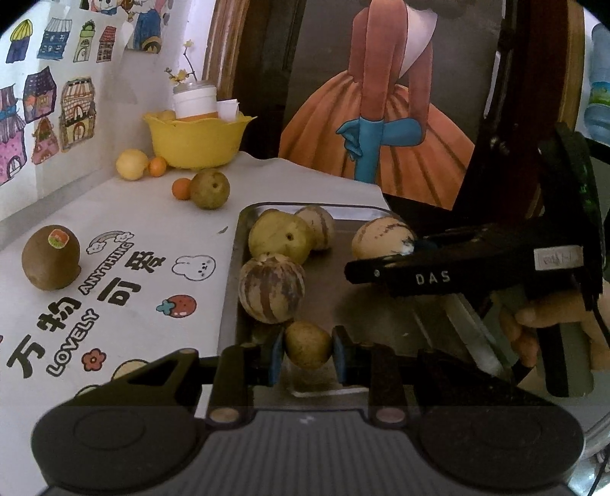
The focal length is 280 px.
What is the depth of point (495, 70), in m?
0.58
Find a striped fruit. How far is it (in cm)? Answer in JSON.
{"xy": [272, 283], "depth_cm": 17.6}
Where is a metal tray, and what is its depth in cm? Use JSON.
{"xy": [407, 324], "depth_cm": 22.0}
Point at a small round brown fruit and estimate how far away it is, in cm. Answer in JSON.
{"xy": [208, 188], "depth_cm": 31.5}
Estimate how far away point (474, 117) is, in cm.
68.1
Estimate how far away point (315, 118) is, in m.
0.74
